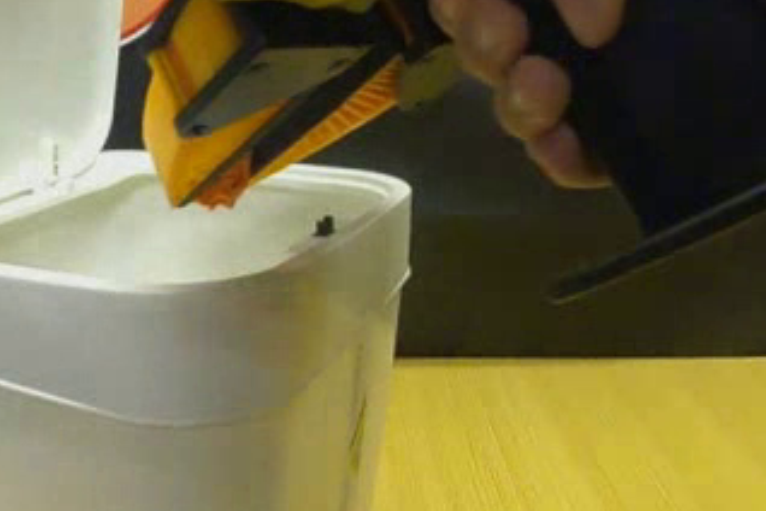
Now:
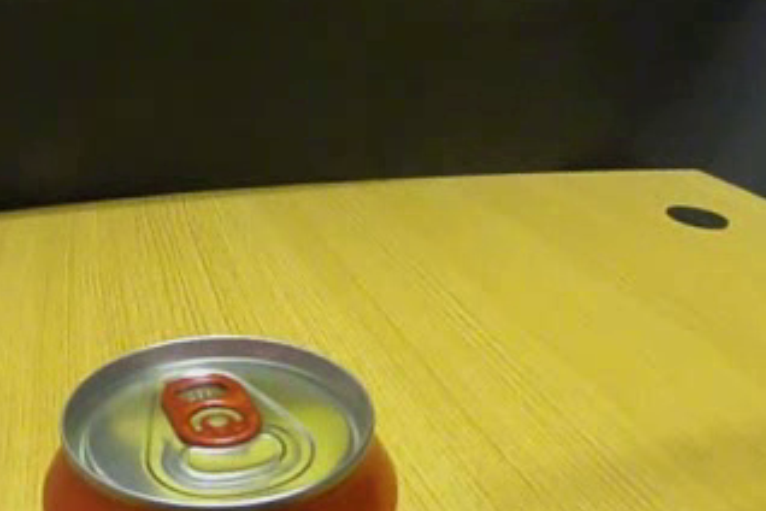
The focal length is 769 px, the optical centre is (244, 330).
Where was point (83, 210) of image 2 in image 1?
[407, 362]
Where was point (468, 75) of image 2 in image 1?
[693, 284]
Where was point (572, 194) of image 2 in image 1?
[753, 379]
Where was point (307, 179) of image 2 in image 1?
[566, 352]
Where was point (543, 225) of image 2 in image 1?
[726, 409]
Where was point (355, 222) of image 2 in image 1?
[598, 396]
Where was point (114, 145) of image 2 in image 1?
[437, 318]
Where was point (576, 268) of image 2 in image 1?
[740, 451]
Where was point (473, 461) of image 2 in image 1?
out of view
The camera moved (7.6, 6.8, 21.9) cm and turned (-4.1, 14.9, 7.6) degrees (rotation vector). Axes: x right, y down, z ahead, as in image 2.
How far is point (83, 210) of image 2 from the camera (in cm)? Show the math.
Same point in image 1: (407, 362)
Lens distortion: too large to triangulate
Estimated depth ≈ 51.8 cm
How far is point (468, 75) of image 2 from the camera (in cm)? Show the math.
Same point in image 1: (693, 284)
Lens distortion: too large to triangulate
Estimated depth ≈ 53.2 cm
